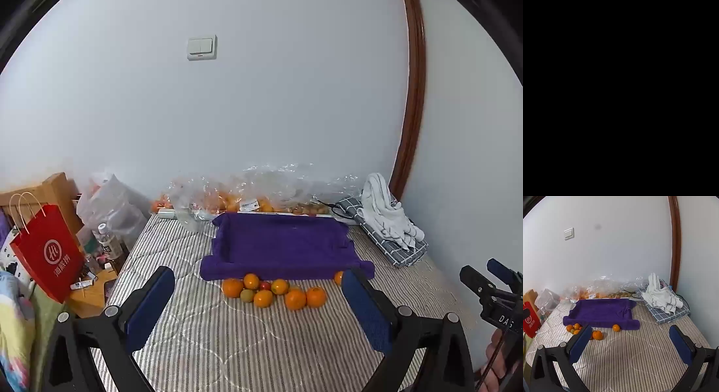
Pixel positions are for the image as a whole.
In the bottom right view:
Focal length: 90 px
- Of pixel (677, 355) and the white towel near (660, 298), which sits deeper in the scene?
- the white towel near (660, 298)
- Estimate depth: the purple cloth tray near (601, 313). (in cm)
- 50.7 centimeters
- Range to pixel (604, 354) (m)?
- 0.282 meters
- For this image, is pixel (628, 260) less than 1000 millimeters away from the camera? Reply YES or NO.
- YES
